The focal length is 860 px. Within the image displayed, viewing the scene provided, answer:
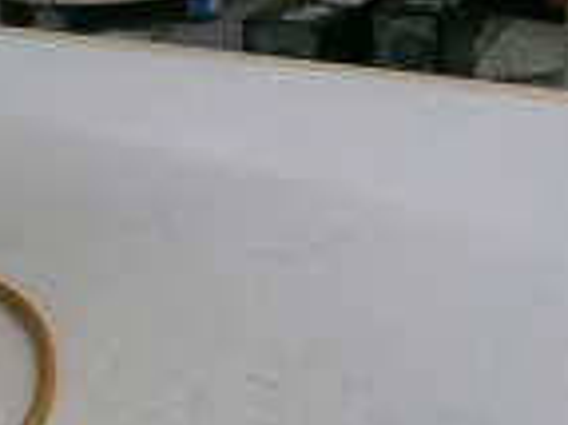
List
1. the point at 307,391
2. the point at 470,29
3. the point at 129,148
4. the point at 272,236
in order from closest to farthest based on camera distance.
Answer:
the point at 307,391 < the point at 272,236 < the point at 129,148 < the point at 470,29

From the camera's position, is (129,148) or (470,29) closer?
(129,148)

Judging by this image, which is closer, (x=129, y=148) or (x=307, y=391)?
(x=307, y=391)

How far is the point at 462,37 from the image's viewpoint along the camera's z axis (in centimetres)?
184.7

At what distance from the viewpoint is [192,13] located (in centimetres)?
290.0

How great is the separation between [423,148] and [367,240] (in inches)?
3.55

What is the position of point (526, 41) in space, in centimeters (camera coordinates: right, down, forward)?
(66.4, -48.0, 250.3)

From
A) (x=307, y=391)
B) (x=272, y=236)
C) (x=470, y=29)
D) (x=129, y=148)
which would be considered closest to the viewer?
(x=307, y=391)

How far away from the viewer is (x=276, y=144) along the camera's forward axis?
42.0cm

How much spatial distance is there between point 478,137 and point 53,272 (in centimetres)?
21.4

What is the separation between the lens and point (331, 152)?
1.351 ft

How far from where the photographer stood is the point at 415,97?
472 millimetres

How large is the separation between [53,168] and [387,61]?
1.440 metres

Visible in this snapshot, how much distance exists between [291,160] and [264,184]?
0.090 ft

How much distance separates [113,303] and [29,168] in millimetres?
128

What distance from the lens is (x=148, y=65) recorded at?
1.746 feet

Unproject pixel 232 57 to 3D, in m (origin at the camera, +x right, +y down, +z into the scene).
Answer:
(-0.034, -0.098, 0.545)

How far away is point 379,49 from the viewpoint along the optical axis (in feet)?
5.796

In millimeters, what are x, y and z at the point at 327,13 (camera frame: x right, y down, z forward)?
(78, -381, 1663)

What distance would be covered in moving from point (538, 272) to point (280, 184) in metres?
0.116

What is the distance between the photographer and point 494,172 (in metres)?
0.388

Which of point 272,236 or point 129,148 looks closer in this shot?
point 272,236

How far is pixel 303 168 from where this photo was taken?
39.5cm
